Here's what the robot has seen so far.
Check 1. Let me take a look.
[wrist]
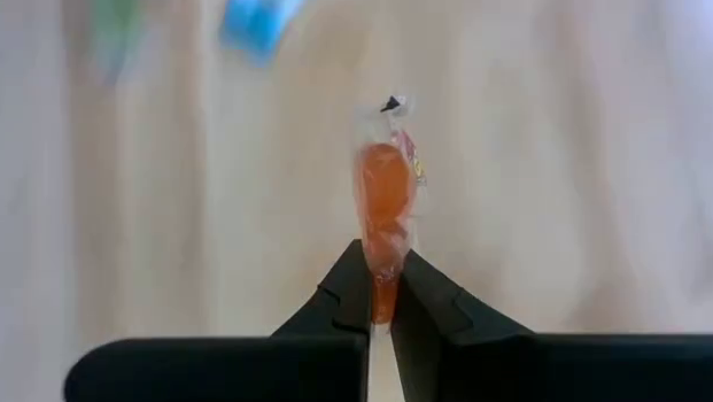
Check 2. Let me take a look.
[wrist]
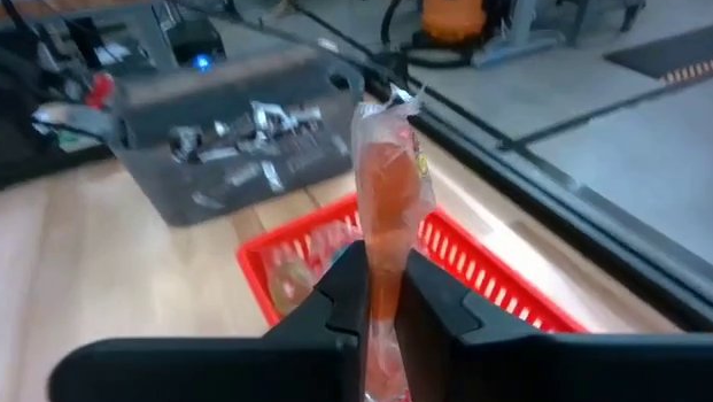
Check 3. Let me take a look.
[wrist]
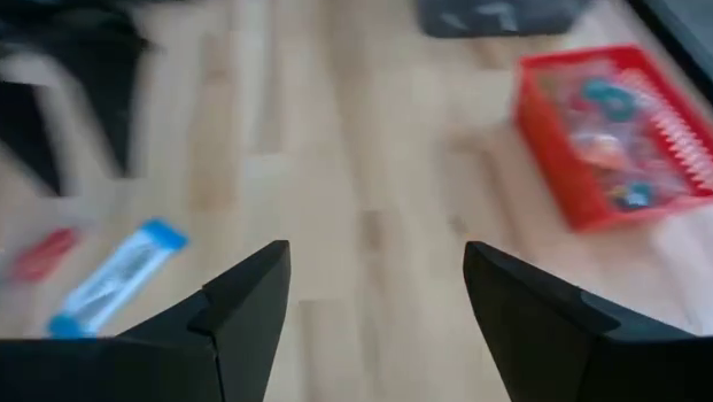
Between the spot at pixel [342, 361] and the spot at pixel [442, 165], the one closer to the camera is the spot at pixel [342, 361].
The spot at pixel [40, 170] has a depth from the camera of twenty-one centimetres.
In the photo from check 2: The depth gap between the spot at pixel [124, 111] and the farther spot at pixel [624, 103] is one hundred seventy-seven centimetres.
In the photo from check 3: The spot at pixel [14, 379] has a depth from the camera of three centimetres.
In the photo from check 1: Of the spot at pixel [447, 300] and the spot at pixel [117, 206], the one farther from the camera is the spot at pixel [117, 206].
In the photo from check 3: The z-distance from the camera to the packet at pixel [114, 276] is twenty-five centimetres.
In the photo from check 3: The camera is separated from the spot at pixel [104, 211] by twenty-nine centimetres.
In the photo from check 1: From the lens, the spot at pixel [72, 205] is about eighteen centimetres away.
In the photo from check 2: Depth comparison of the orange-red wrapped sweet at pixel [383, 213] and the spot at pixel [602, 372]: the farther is the orange-red wrapped sweet at pixel [383, 213].
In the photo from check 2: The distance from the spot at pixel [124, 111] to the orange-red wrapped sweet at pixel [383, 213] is thirty-one centimetres.
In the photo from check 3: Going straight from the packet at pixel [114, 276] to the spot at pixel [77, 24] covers sixteen centimetres.
